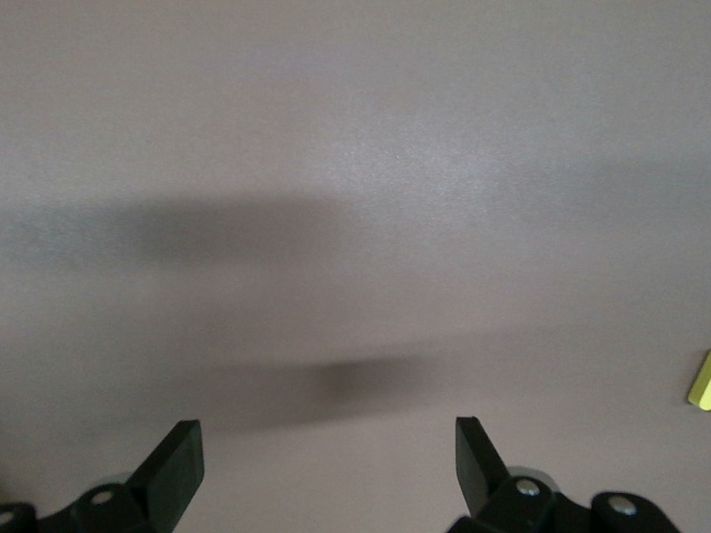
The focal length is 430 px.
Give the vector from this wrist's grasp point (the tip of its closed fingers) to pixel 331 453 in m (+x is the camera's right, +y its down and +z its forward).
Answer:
(-0.003, 0.037, 0.059)

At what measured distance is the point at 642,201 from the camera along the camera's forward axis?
0.705 feet

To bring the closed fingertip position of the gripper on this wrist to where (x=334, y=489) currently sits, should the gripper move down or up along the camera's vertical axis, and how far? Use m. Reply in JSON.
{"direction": "down", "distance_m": 0.057}

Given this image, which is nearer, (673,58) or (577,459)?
(673,58)

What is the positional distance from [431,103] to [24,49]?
0.180 m

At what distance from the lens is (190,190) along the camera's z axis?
19.8cm

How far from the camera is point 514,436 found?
229 millimetres

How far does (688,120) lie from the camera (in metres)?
0.210

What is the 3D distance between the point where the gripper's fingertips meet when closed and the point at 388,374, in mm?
61

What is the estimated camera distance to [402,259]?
21.0 centimetres

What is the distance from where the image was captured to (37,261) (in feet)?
0.649

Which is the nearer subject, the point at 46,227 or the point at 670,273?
the point at 46,227

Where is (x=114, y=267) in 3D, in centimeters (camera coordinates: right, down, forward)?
(-11.4, -0.1, 20.1)

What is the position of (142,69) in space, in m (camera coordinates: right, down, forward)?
(-0.095, -0.088, 0.189)

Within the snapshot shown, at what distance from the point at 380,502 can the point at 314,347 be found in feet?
0.309

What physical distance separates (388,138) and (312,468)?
0.561 ft

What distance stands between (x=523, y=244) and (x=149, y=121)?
18.6 cm

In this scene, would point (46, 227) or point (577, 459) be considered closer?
point (46, 227)

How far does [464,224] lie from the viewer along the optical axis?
210 mm

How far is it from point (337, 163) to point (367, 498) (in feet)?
0.572

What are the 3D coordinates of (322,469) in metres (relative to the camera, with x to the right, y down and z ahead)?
(-0.018, 0.105, 0.224)

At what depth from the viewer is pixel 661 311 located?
0.225m

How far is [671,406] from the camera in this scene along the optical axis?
23.4 cm

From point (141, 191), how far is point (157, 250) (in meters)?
0.028

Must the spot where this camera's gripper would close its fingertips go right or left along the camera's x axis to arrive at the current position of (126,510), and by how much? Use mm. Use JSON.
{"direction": "left", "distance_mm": 42}
